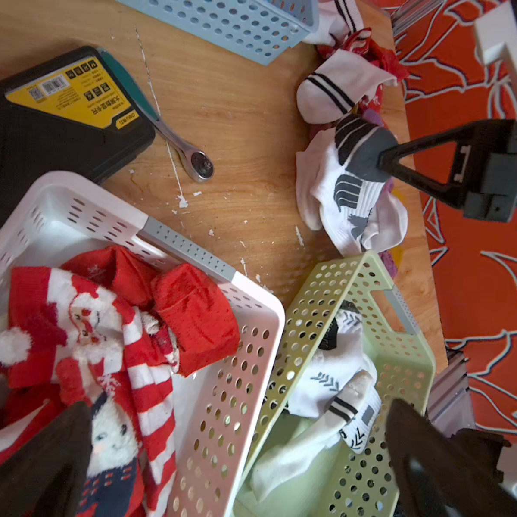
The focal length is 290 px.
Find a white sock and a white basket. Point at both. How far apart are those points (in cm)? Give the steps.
White sock: pixel (331, 90), depth ≈ 40.0 cm
White basket: pixel (66, 219), depth ≈ 22.8 cm
Offset in the image plane ≈ 32.2 cm
Depth offset = 40.0 − 22.8 = 17.2 cm
Distance = √(offset in the image plane² + depth offset²) = √(32.2² + 17.2²) = 36.5 cm
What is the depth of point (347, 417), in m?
0.30
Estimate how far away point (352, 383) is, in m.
0.32
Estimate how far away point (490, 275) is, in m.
0.60
